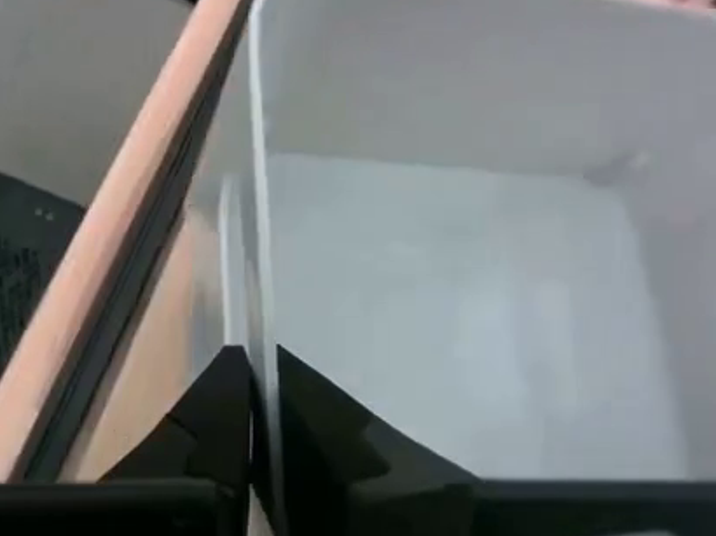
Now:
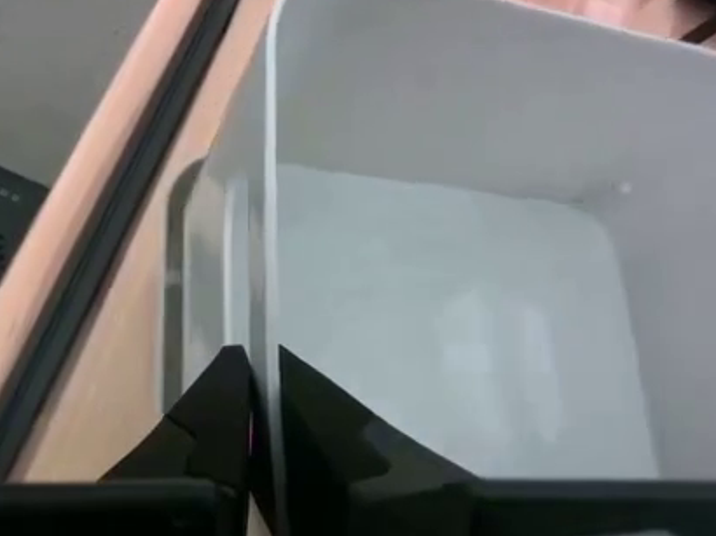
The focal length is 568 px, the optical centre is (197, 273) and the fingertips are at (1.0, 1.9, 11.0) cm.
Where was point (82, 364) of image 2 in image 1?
[123, 377]
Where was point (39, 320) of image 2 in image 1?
[79, 335]
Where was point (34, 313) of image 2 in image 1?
[74, 329]
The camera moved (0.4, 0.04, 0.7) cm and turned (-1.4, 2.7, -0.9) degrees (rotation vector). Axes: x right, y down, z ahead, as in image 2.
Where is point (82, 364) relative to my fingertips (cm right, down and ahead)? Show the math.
In image 1: (123, 377)
Lens distortion: small
With the camera's turn undone = (123, 377) rotated by (1.4, -2.7, 0.9) degrees = (94, 362)
Disparity in x = 94 - 82 = 12 px
Pixels from centre = 94 - 197 = -103 px
Depth = (focal length · move right - pixels from centre · move ahead) / disparity = (568 · 0.4 - (-103) · 0.7) / 12 = (227.2 - (-72.1)) / 12 = 299.3 / 12 = 24.9 cm
Right of the camera = (x - centre x) · depth / focal length = (82 - 197) · 24.9 / 568 = -5.0 cm
Down from the camera = (y - centre y) · depth / focal length = (364 - 273) · 24.9 / 568 = 4.0 cm
From the fingertips = (right, down, depth) - fingertips = (-5.0, 4.0, 24.9) - (1.0, 1.9, 11.0) = (-6.0, 2.1, 13.9) cm
Between the fingers? no
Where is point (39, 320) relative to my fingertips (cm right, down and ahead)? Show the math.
In image 1: (79, 335)
Lens distortion: small, but there's too little parallax to triangulate reliably
Depth by eye ≈ 26.9 cm
Right of the camera = (x - centre x) · depth / focal length = (39 - 197) · 26.9 / 568 = -7.5 cm
Down from the camera = (y - centre y) · depth / focal length = (320 - 273) · 26.9 / 568 = 2.2 cm
From the fingertips = (right, down, depth) - fingertips = (-7.5, 2.2, 26.9) - (1.0, 1.9, 11.0) = (-8.5, 0.3, 15.9) cm
Between the fingers? no
